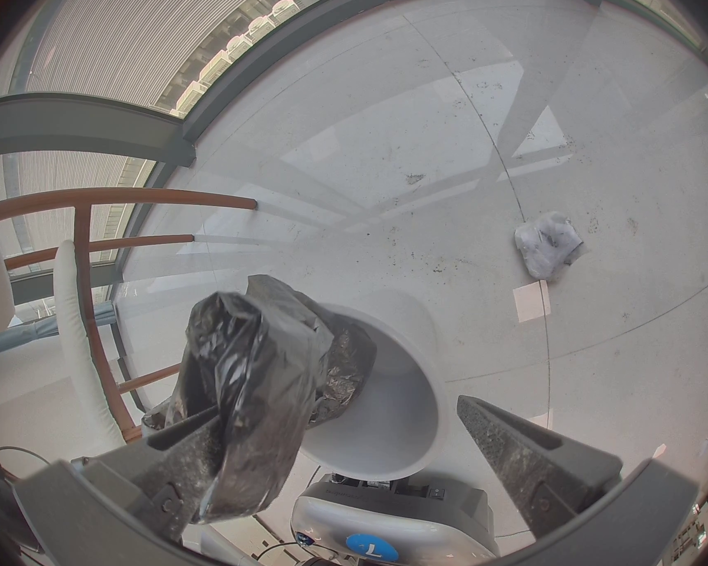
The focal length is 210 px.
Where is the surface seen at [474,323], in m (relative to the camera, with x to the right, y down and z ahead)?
(0.220, 0.071, 0.351)

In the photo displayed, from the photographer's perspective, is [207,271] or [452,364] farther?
[207,271]

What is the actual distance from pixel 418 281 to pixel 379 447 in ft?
0.907

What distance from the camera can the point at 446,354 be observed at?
0.376 meters

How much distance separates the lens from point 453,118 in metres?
0.313

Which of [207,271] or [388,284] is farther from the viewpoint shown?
[207,271]

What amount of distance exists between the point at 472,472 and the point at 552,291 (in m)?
0.463

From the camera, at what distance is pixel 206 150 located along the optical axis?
568 mm

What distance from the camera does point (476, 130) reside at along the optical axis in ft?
0.992

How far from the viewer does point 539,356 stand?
303 millimetres

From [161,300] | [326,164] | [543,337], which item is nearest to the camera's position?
[543,337]

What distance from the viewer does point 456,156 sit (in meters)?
0.325

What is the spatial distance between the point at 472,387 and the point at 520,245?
284 mm

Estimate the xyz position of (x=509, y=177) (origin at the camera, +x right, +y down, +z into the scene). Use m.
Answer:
(0.266, -0.186, 0.297)

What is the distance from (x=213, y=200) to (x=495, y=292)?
1.867ft

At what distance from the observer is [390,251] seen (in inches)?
15.52

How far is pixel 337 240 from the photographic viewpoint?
1.418 ft

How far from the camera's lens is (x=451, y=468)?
38.7 cm

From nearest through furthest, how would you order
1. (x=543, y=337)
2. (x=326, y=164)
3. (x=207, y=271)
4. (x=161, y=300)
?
(x=543, y=337)
(x=326, y=164)
(x=207, y=271)
(x=161, y=300)

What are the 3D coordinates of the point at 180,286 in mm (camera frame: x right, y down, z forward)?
(-699, 6, 716)

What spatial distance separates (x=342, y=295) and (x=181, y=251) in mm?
693

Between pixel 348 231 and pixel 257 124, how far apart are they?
419mm
